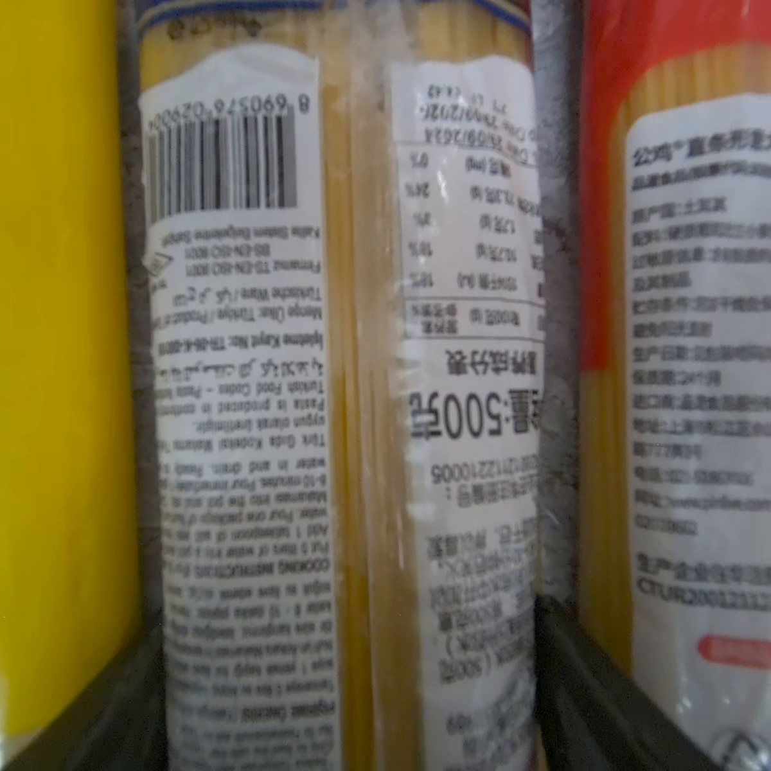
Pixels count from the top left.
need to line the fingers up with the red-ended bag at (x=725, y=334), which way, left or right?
right

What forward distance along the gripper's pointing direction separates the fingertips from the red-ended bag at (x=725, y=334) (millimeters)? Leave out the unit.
15

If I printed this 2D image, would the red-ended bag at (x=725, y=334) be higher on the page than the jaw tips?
Yes

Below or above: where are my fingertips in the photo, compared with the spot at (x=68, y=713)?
Above

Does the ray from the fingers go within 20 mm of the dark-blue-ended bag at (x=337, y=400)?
No

